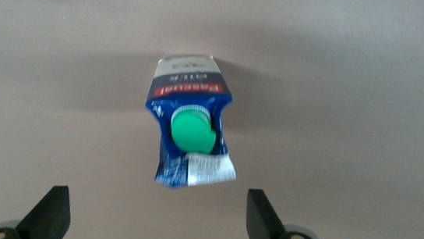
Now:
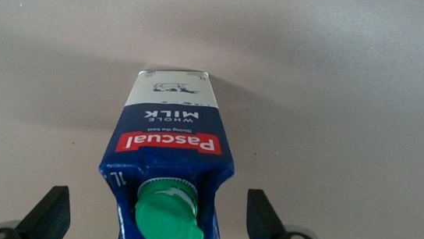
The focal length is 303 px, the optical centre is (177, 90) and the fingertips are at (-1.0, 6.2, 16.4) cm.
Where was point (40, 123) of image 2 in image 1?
[83, 110]
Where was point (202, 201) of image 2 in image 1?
[213, 120]
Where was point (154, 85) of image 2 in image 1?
[173, 65]
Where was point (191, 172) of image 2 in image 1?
[203, 101]
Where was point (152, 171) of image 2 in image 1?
[179, 103]
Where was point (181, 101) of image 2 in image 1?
[193, 71]
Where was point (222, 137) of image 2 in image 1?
[223, 84]
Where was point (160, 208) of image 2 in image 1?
[185, 122]
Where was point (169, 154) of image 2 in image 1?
[189, 94]
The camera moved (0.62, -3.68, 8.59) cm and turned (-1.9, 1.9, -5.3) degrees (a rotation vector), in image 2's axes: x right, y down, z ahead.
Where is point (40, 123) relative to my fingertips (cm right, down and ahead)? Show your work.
Same point in image 1: (83, 110)
Lens distortion: small
With the camera's turn undone = (83, 110) rotated by (1.9, -1.9, 5.3) degrees = (71, 91)
Disparity in y = 91 - 123 = -32 px
Pixels from centre = 91 - 90 = 1 px
Depth = (focal length * move down - pixels from centre * move ahead) / disparity = (303 * (-3.68) - 1 * 8.59) / (-32) = (-1115.04 - 8.59) / (-32) = -1123.63 / (-32) = 35.1 cm
Right of the camera = (x - centre x) * depth / focal length = (40 - 177) * 35.1 / 303 = -15.9 cm
Down from the camera = (y - centre y) * depth / focal length = (123 - 90) * 35.1 / 303 = 3.8 cm
From the fingertips = (right, down, depth) - fingertips = (-15.9, 3.8, 35.1) - (-1.0, 6.2, 16.4) = (-14.9, -2.4, 18.7) cm
Would closing now pinch that exact spot? no
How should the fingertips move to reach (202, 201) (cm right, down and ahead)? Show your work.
Same point in image 1: (213, 120)
Lens distortion: small
With the camera's turn undone = (213, 120) rotated by (1.9, -1.9, 5.3) degrees = (200, 113)
Disparity in y = 113 - 201 = -88 px
Pixels from centre = 113 - 90 = 23 px
Depth = (focal length * move down - pixels from centre * move ahead) / disparity = (303 * (-3.68) - 23 * 8.59) / (-88) = (-1115.04 - 197.57) / (-88) = -1312.61 / (-88) = 14.9 cm
Right of the camera = (x - centre x) * depth / focal length = (202 - 177) * 14.9 / 303 = 1.2 cm
Down from the camera = (y - centre y) * depth / focal length = (201 - 90) * 14.9 / 303 = 5.5 cm
From the fingertips = (right, down, depth) - fingertips = (1.2, 5.5, 14.9) - (-1.0, 6.2, 16.4) = (2.2, -0.7, -1.5) cm
Would closing now pinch that exact spot? maybe
